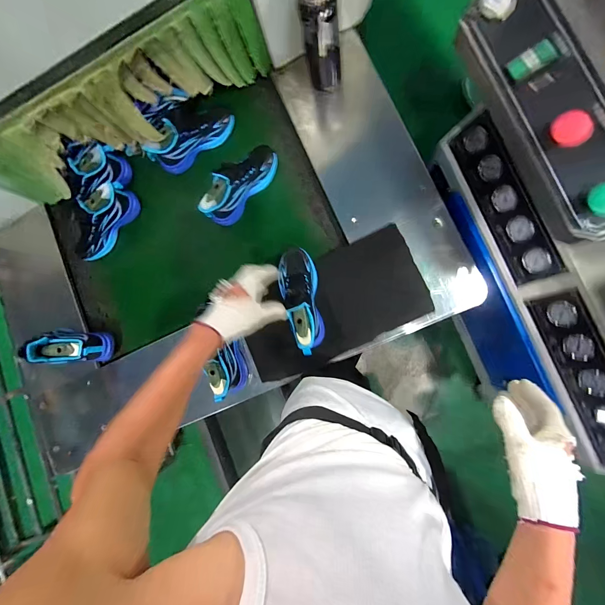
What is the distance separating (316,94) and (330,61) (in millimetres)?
101

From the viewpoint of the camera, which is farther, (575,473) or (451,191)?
(451,191)

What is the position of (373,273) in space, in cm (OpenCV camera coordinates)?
(19.2, -8.0, 78.3)

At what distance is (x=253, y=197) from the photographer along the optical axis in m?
0.780

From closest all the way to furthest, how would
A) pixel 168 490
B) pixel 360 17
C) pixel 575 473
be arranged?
pixel 575 473 → pixel 360 17 → pixel 168 490

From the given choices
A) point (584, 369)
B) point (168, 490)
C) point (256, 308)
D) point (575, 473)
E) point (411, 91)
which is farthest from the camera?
point (411, 91)

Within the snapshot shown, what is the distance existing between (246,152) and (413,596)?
2.777ft

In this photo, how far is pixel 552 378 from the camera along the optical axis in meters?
0.702

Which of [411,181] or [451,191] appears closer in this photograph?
[411,181]

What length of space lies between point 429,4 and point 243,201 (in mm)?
1309

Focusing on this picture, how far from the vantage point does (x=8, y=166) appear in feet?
2.389

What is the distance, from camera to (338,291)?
2.654 ft

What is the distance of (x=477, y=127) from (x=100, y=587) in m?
0.956

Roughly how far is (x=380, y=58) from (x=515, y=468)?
74.78 inches

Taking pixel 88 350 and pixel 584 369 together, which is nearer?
pixel 584 369

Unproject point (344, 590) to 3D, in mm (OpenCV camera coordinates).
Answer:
(27, 181, 181)

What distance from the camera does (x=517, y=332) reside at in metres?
0.741

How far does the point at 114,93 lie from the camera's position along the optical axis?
2.164 feet

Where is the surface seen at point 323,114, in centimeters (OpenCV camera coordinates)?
(6.0, -53.3, 81.9)

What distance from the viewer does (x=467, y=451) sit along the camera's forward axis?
120.5cm

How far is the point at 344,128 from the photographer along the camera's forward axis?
80.6 centimetres

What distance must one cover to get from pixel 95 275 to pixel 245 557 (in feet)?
2.955

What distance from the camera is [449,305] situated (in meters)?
0.668
